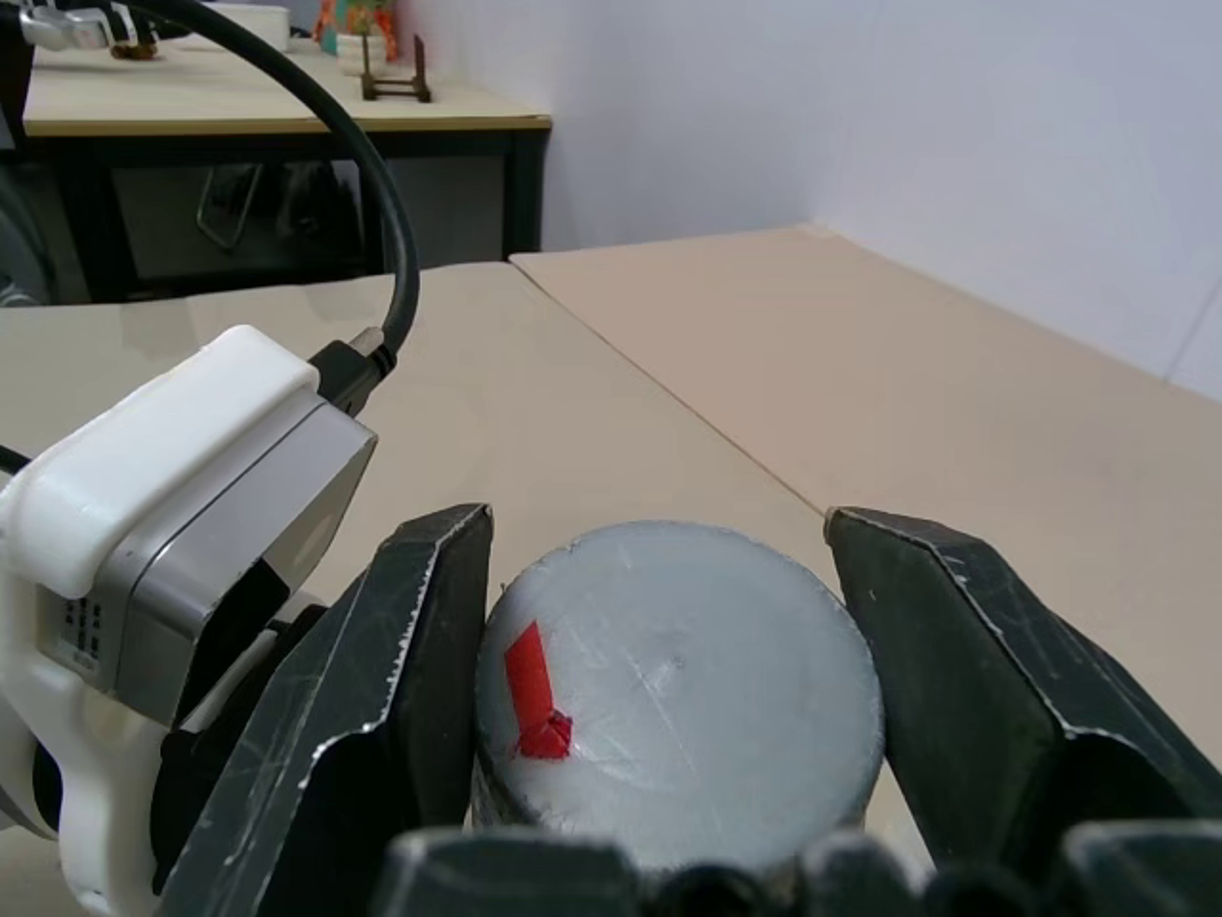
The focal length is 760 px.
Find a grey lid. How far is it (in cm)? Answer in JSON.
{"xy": [711, 673], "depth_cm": 7.9}
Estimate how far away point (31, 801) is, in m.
0.133
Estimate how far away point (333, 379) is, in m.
0.123
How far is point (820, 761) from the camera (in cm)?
7.3
